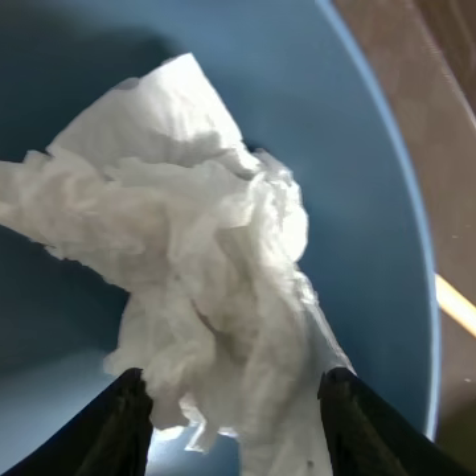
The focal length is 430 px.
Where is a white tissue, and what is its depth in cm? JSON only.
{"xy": [148, 202], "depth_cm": 8.5}
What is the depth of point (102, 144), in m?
0.09
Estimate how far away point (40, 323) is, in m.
0.11
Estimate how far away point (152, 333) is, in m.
0.10
